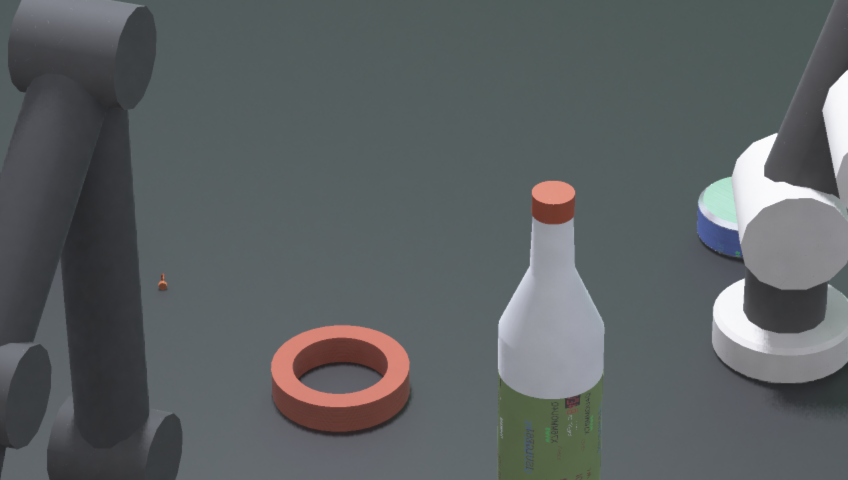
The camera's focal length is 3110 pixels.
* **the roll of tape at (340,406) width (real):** 0.11 m
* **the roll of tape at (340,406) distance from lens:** 2.42 m
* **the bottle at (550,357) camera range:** 2.20 m
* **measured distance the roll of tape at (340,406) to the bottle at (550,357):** 0.28 m
